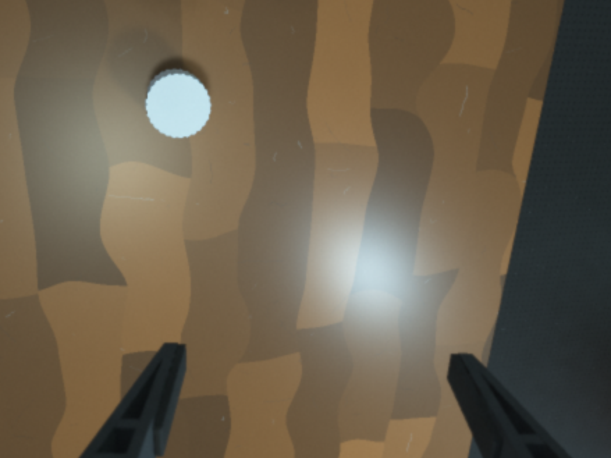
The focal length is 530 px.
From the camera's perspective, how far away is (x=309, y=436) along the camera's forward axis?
1.559 ft

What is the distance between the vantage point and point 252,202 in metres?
0.374

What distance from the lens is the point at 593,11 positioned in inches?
52.47

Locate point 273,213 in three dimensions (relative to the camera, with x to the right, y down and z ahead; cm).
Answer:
(-2.4, -1.2, 38.2)

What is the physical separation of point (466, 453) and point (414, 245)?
244 mm

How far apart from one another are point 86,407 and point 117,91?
0.243m

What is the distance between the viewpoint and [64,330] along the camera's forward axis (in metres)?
0.372

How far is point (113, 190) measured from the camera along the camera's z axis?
1.123 feet

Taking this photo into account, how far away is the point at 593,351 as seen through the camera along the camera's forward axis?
1.815m

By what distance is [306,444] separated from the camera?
0.478 m

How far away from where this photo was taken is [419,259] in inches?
17.09

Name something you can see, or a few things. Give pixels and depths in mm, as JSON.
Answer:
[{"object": "cap", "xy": [177, 103], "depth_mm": 307}]

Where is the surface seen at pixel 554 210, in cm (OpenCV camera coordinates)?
(70.0, -5.4, 154.3)
